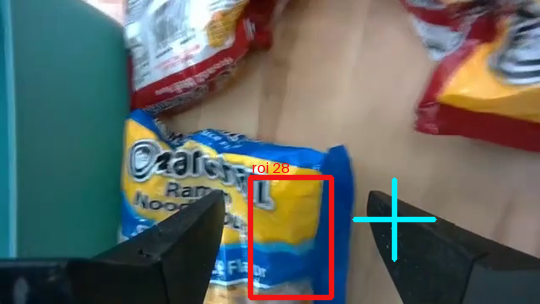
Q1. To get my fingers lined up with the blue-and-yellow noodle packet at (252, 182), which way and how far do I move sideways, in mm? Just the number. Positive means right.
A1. -18

